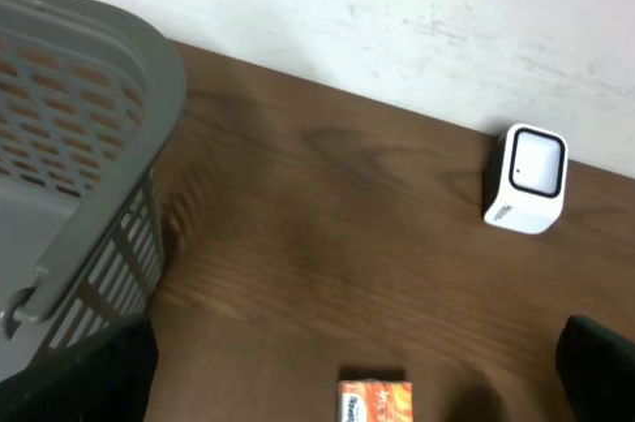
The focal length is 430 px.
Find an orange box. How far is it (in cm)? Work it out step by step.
Location: (374, 401)
Edges: (339, 401), (411, 401)
Span in the image = 411 − 339 = 72 px
Real span ≈ 7.1 cm
Distance = focal length × real span ÷ span in the image = 430 × 7.1 ÷ 72 = 42.4 cm
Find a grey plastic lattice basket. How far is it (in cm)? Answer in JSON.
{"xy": [30, 133], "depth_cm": 36.2}
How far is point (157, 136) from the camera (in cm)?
22.3
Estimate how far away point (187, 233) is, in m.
0.477
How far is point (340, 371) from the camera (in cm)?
44.1
